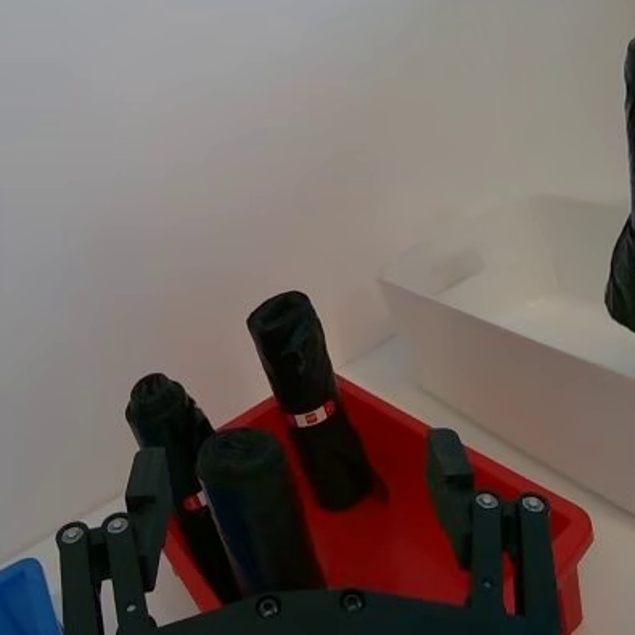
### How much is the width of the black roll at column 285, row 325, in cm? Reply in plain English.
The width of the black roll at column 285, row 325 is 3.9 cm.

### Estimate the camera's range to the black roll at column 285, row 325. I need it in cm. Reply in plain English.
The black roll at column 285, row 325 appears at a camera distance of 39.4 cm.

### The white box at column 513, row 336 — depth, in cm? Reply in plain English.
The white box at column 513, row 336 has a depth from the camera of 39.7 cm.

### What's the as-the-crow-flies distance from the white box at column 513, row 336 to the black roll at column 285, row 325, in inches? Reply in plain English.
Taking depth into account, the white box at column 513, row 336 and the black roll at column 285, row 325 are 5.7 in apart.

